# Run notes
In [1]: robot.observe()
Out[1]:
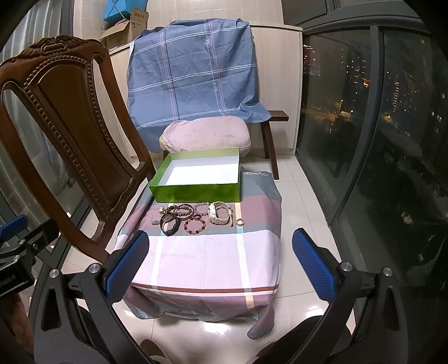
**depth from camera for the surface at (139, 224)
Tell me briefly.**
About 46.7 centimeters.

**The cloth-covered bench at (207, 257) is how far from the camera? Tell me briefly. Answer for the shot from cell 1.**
Estimated at 37.5 centimeters.

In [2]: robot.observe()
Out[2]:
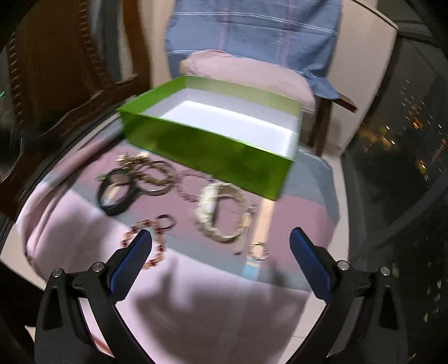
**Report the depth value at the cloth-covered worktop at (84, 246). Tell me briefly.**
15.3 centimeters.

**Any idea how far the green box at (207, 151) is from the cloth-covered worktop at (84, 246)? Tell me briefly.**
approx 20.3 centimeters

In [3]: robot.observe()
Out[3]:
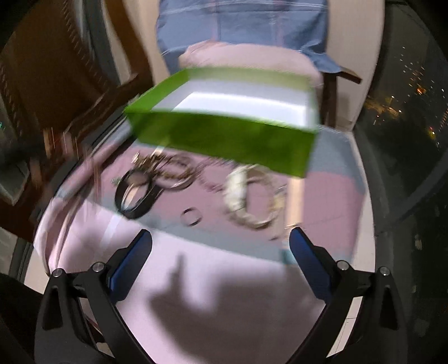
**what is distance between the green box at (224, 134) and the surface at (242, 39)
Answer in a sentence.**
That's roughly 85.0 centimeters.

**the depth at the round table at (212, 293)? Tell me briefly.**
Around 13.6 centimeters.

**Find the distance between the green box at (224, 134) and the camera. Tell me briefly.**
About 19.5 centimeters.

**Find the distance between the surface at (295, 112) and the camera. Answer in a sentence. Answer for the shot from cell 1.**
It's about 119.9 centimeters away.

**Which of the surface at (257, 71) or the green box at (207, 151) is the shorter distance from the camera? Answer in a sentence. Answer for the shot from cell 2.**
The green box at (207, 151) is closer.

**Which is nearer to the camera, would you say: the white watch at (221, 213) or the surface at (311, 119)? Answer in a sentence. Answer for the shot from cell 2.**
The white watch at (221, 213) is nearer.

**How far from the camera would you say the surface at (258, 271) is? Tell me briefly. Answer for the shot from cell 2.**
Close to 16.5 centimeters.

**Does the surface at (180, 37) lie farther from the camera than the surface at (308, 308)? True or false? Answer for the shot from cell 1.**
True.

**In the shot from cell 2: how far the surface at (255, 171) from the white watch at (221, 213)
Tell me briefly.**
Around 6.5 centimeters.

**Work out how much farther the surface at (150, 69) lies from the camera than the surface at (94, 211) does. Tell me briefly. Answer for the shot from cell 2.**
11.1 centimeters more distance.

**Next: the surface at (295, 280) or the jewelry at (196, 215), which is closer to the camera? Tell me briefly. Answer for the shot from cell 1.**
the jewelry at (196, 215)

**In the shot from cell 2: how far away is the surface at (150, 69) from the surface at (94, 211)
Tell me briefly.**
Close to 31.1 centimeters.

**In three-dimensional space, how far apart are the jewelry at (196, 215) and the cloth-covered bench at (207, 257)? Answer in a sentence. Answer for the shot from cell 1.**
It's about 13.9 centimeters.

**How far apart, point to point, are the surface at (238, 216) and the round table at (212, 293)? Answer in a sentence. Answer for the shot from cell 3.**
It's about 8.0 centimeters.

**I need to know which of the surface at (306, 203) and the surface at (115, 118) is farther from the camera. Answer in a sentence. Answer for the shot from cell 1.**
The surface at (115, 118) lies farther out.

